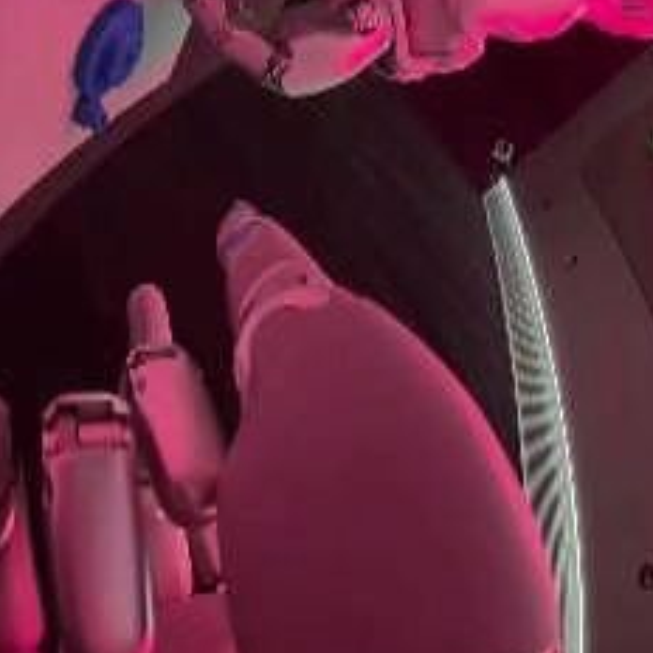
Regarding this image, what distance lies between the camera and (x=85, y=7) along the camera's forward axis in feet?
0.527

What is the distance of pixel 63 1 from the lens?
14.0cm

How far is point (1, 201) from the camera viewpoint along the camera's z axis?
0.185 m

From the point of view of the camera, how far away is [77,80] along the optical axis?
19.4 centimetres

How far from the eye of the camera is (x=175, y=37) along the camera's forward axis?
1.046ft

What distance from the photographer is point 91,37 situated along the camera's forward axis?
180 millimetres

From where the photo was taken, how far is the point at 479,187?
293.1 cm

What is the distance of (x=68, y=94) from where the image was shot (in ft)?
0.651

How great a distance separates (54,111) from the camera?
193 millimetres
